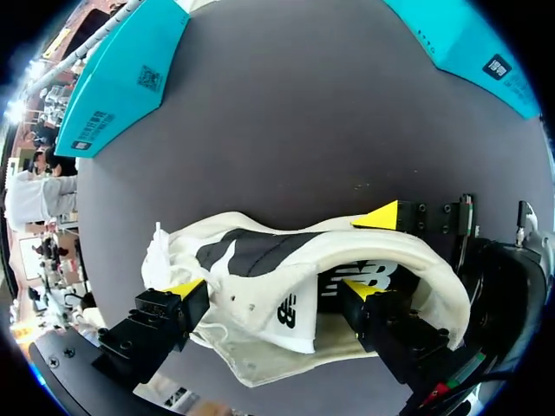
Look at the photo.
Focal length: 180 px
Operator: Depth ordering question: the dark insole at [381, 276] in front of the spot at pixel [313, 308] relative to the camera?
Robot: No
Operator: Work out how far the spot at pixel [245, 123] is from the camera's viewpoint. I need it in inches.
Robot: I'd estimate 7 in.
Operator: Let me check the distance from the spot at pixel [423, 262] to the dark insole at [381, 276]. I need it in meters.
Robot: Roughly 0.05 m in a straight line.
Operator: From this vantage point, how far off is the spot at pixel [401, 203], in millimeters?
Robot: Its depth is about 101 mm.
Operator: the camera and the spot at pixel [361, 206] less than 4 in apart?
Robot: No
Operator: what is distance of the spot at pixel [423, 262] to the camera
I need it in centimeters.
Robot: 7 cm.
